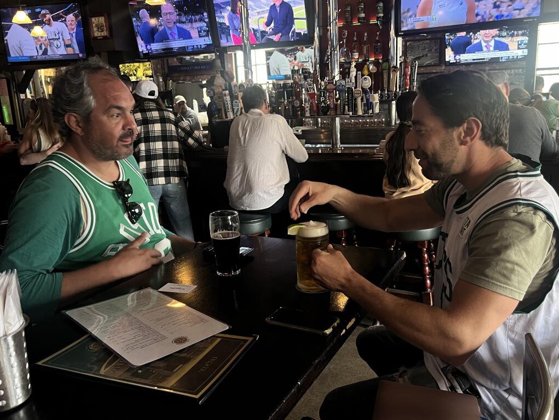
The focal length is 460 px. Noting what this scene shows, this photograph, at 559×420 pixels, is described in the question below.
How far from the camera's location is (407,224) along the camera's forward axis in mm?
1922

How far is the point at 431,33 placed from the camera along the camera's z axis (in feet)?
20.2

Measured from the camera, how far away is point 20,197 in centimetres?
163

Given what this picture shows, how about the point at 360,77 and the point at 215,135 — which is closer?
the point at 360,77

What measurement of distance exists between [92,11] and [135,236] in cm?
851

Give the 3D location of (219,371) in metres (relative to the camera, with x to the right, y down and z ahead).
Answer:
(-0.13, 0.35, 0.98)

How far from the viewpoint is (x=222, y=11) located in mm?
7858

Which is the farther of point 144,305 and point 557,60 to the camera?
point 557,60

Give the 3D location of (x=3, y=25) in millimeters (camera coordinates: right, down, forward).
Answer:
(-5393, -3600, 9274)

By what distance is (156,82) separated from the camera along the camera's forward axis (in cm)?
923

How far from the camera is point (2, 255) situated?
1.52 meters

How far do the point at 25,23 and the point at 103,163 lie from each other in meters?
8.89

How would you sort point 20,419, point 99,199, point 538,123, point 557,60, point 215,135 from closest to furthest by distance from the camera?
point 20,419
point 99,199
point 538,123
point 215,135
point 557,60

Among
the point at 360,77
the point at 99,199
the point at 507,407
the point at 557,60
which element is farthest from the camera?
the point at 557,60

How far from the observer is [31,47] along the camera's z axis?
9254mm

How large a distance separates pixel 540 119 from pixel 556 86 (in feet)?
12.0

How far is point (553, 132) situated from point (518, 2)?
2159mm

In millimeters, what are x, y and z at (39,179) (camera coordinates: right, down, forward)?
(-848, -107, 1661)

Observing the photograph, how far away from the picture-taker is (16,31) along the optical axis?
30.2 ft

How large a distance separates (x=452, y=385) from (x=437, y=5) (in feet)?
19.4

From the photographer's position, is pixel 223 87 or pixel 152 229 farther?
pixel 223 87

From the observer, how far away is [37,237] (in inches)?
61.0

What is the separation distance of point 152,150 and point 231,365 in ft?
11.5
